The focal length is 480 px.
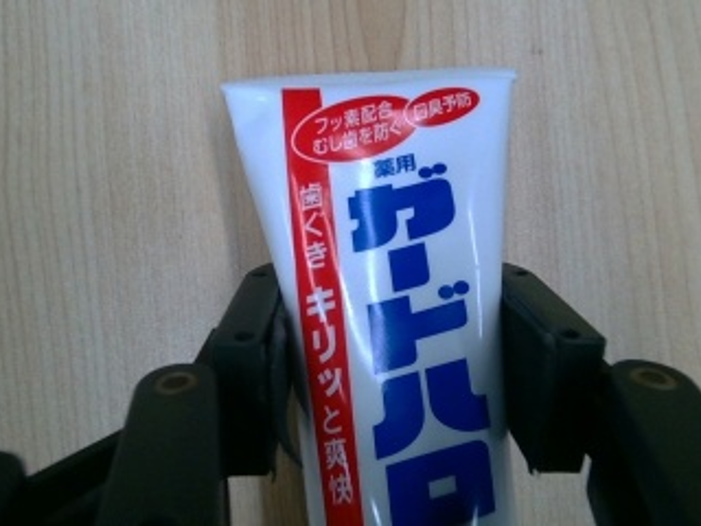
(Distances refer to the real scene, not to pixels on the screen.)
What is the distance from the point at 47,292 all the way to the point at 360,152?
0.084m

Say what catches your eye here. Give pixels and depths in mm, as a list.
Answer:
- tube (399, 286): 75 mm

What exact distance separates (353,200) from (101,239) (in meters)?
0.069

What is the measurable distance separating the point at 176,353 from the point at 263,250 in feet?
0.104

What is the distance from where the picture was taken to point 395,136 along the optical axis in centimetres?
7.4

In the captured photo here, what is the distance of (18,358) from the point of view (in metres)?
0.109

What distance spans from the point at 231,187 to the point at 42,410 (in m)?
0.068

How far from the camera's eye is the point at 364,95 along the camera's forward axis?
73 mm

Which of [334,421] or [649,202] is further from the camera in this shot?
[649,202]

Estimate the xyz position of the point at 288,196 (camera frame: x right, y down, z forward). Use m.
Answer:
(-0.010, -0.011, 0.075)

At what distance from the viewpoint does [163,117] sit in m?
0.112

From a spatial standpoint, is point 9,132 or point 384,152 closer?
point 384,152

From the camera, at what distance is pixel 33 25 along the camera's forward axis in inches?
4.33

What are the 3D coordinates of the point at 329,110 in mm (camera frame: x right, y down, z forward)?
(-3, -23, 73)

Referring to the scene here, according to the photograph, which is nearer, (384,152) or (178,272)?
(384,152)

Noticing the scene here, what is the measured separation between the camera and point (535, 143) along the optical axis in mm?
118

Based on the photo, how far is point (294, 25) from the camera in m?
0.115

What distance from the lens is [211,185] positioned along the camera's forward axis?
0.112 metres
